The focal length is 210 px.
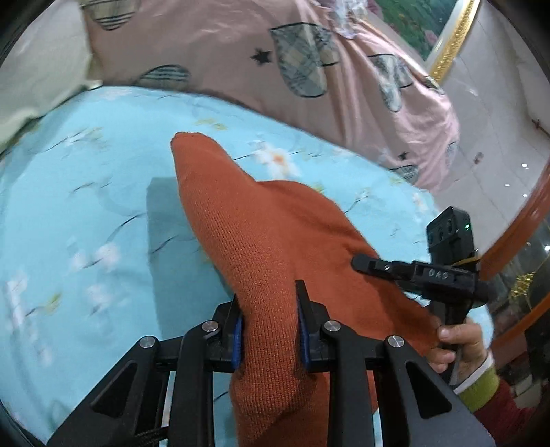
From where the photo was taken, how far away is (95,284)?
0.453ft

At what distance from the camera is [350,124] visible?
19.94 inches

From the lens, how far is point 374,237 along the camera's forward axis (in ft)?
1.268

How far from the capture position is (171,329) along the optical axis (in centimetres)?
15.3

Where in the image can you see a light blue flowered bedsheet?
(85, 212)

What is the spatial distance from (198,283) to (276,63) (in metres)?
0.456

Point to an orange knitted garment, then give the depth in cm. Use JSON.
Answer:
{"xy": [261, 240], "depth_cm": 13.2}

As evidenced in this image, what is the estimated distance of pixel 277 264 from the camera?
0.393ft

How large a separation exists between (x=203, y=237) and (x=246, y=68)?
422 millimetres

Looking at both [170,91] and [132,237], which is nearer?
[132,237]

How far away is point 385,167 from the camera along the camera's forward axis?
0.629 metres

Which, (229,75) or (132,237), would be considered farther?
(229,75)

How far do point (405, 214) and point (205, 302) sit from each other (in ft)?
1.854

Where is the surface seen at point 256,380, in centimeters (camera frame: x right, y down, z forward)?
(-0.7, 6.8, 7.9)

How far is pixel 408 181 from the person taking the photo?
0.689 meters

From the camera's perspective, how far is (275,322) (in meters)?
0.095

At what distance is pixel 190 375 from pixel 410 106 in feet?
2.655

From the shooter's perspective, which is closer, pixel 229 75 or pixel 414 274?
pixel 414 274

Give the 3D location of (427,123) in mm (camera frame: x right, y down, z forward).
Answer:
(573, -396, 542)
